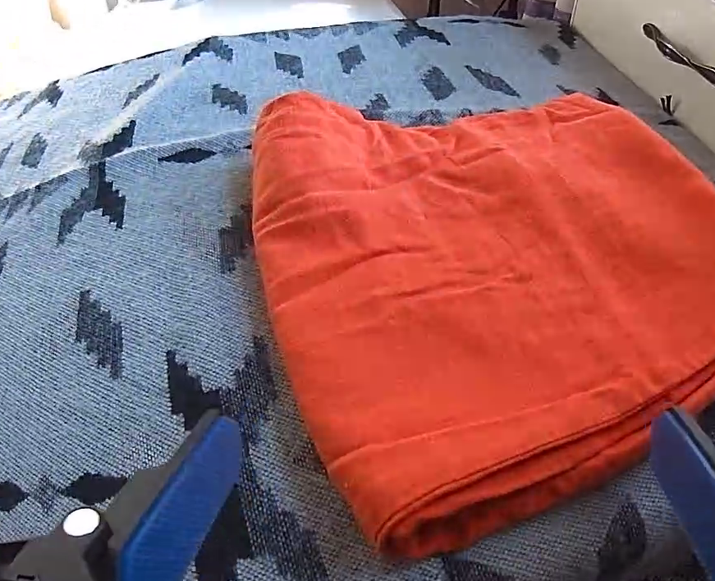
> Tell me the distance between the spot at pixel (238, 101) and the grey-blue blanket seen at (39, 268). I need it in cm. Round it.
About 23 centimetres.
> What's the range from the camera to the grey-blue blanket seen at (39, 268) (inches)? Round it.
About 12 inches.
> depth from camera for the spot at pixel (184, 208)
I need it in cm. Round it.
About 34 centimetres.
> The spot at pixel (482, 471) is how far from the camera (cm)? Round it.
About 18 centimetres.
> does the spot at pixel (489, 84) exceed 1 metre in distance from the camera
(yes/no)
No.
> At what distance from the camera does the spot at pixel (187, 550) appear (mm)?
About 87 millimetres.
